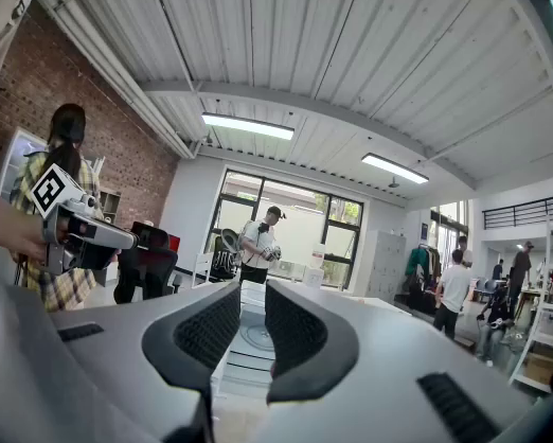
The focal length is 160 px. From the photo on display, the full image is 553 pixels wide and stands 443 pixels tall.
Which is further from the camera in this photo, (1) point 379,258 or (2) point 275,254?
(1) point 379,258

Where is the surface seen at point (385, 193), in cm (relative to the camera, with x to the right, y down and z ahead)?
(280.7, -66.2, 374.4)

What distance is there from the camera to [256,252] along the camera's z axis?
1.862 m

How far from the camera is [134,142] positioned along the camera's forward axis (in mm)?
1754

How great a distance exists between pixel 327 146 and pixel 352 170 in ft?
3.151

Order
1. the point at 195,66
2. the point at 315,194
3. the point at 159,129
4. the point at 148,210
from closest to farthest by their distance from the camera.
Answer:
1. the point at 195,66
2. the point at 159,129
3. the point at 148,210
4. the point at 315,194

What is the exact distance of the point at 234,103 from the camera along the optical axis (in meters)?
1.825

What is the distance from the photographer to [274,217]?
2036mm

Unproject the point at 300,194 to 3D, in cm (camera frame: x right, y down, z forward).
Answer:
(59.8, -66.4, 393.4)

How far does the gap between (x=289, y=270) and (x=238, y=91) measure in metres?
3.695

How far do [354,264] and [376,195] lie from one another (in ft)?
5.947

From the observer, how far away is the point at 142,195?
7.687ft

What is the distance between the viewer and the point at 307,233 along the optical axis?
3.934 meters

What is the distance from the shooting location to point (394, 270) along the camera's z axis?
333.6 centimetres

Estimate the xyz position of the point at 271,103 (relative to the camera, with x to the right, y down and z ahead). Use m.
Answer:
(-0.024, -1.328, 1.529)

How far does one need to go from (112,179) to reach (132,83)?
54.53 inches

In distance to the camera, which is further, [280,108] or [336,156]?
[336,156]

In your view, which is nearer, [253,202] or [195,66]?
[195,66]

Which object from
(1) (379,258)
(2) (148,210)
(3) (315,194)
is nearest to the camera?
(2) (148,210)

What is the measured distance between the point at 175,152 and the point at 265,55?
291.3 cm

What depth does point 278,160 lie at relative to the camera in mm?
3430

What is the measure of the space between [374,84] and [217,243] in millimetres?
3407

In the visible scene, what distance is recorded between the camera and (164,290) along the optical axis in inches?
44.37
